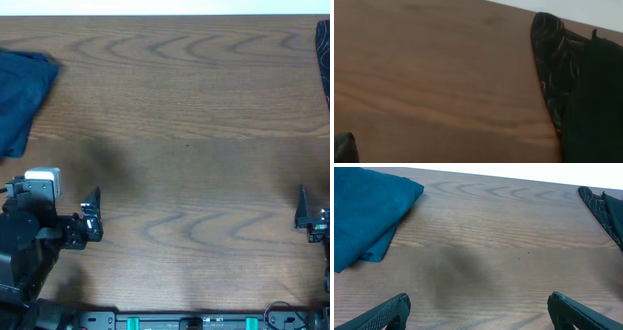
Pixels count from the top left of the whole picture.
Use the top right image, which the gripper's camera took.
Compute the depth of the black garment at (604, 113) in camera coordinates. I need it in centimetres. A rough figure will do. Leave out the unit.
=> 37
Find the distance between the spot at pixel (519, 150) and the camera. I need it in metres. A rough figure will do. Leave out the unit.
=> 0.32
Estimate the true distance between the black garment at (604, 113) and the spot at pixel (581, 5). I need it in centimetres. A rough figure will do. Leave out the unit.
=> 31
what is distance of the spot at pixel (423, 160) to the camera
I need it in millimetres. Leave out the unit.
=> 289
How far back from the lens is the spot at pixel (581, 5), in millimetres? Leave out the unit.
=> 597
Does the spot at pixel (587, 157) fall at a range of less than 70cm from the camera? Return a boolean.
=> True
